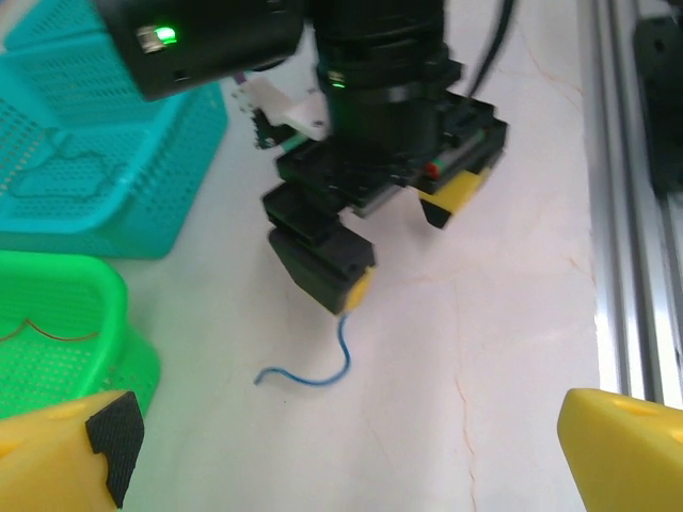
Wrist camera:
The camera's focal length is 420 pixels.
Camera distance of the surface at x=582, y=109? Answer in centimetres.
36.1 cm, roughly.
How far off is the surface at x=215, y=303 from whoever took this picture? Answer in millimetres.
Roughly 362 mm from the viewpoint.
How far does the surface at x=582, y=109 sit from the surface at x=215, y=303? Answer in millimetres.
Close to 360 mm.
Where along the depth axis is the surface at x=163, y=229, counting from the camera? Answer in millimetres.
Roughly 384 mm.
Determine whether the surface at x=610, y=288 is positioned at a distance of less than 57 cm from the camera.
Yes
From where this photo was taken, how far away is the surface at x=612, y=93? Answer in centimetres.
The surface at x=612, y=93 sits about 36.9 cm away.
